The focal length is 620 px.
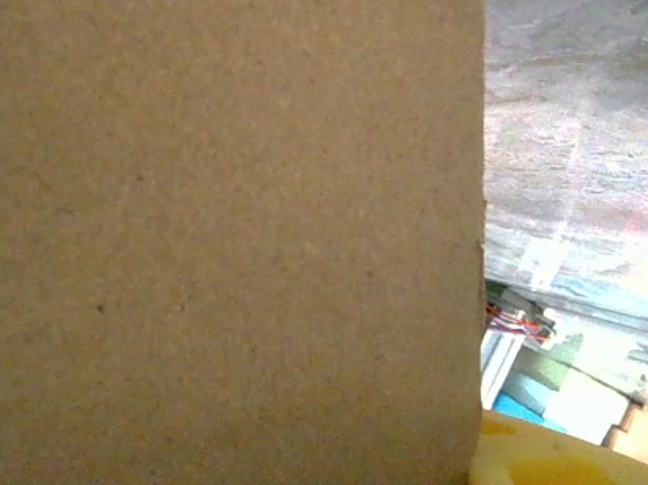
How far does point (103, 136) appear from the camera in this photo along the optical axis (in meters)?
0.056

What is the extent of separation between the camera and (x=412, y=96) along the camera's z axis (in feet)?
0.219

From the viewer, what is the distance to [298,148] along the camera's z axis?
63 millimetres

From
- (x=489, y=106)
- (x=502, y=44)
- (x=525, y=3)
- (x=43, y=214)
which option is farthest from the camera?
(x=489, y=106)

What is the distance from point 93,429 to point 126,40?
0.124 ft

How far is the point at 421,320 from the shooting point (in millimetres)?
71

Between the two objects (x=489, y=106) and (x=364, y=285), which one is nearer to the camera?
(x=364, y=285)

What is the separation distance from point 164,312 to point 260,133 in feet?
0.067

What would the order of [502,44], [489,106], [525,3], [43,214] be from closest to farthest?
[43,214], [525,3], [502,44], [489,106]

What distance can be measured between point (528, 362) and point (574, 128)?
806 millimetres

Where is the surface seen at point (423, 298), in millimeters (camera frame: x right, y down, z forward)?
(11, 6, 71)

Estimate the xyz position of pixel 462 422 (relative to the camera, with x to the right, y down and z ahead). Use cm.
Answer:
(1.6, 2.1, 7.5)

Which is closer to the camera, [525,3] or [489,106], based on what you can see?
[525,3]

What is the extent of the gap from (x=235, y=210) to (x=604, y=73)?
4.32 inches

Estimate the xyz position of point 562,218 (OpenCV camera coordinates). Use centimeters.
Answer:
(9.7, -1.1, 26.3)

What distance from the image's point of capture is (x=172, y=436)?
6.3cm

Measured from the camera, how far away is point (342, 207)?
6.6 cm

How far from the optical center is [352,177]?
0.066 metres

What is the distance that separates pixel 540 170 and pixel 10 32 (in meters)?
0.198

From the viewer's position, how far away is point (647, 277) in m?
0.289

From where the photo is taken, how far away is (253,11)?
59 mm
